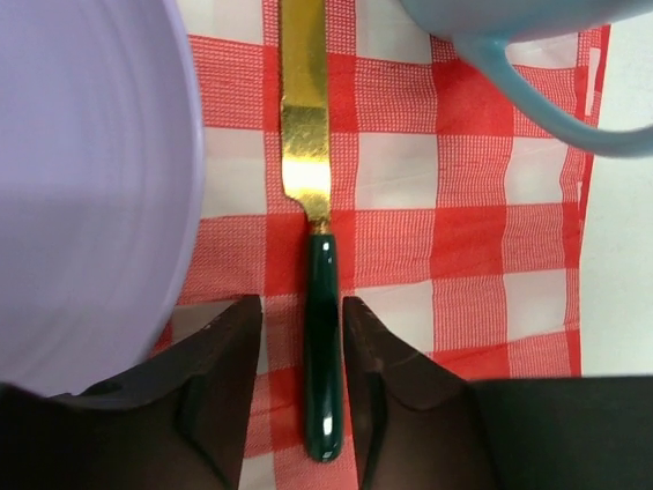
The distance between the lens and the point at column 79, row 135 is 4.9 inches.
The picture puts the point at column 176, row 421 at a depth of 2.6 inches.
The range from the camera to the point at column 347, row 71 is 6.1 inches.
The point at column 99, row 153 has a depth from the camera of 5.0 inches.
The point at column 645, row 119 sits 8.8 inches from the camera.
